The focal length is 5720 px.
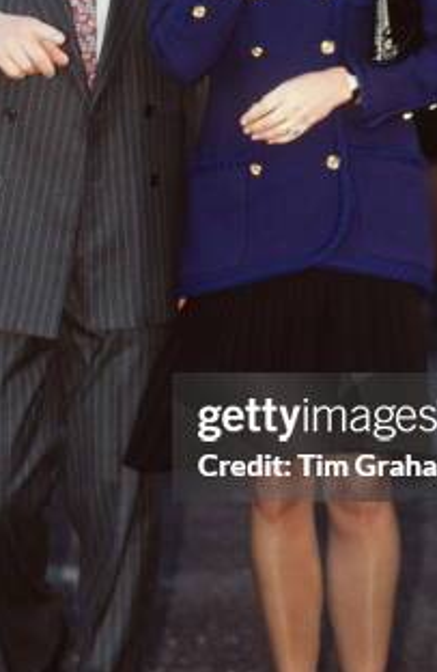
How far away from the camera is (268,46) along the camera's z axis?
364 inches

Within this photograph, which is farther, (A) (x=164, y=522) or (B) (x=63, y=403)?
(A) (x=164, y=522)

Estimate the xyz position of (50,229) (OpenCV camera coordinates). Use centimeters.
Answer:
(-29, -18, 980)

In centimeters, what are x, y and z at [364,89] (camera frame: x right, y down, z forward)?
(23, -39, 913)

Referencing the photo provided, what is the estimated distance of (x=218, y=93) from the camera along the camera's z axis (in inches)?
371

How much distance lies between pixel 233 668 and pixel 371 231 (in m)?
2.78

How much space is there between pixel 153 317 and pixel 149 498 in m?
0.44

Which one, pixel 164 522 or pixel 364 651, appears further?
pixel 164 522

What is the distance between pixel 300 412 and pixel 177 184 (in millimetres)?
752

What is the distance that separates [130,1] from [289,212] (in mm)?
550

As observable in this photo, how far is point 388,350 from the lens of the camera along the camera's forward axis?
9.45 metres

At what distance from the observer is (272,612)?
9879 millimetres

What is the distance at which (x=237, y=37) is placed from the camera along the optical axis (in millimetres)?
9266

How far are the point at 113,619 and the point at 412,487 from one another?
38.3 inches

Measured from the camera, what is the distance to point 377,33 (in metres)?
9.27

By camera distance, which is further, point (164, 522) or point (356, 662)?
point (164, 522)

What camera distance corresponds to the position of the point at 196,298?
9.61 meters

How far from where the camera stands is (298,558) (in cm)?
987

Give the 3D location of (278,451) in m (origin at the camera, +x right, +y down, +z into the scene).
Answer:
(0.10, 0.19, 9.22)

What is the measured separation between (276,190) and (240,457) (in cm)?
46

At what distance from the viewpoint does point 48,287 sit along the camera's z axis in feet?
32.2
